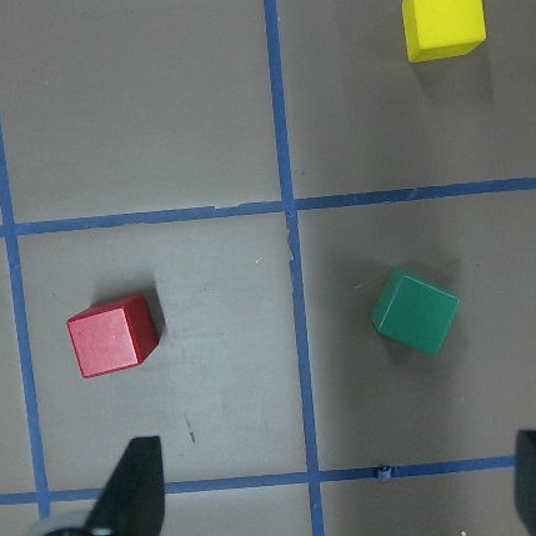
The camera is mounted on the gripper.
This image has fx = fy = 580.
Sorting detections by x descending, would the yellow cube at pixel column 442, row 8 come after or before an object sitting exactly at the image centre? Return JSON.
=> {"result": "before"}
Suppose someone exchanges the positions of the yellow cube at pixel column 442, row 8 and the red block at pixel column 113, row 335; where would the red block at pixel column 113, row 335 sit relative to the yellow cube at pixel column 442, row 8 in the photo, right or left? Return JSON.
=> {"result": "right"}
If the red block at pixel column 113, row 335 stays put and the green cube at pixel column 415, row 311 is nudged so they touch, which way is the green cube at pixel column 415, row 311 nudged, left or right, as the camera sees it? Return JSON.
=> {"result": "left"}
